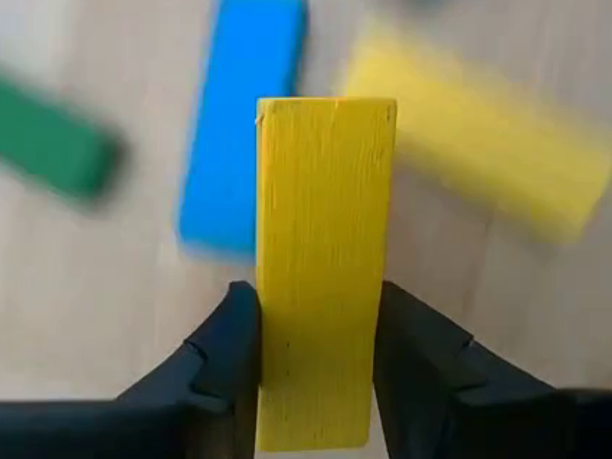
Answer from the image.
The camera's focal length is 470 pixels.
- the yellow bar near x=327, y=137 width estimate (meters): 0.025
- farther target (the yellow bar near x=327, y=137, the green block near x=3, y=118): green block
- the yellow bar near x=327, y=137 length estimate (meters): 0.071
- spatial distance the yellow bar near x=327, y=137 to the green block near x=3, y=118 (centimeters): 10.6
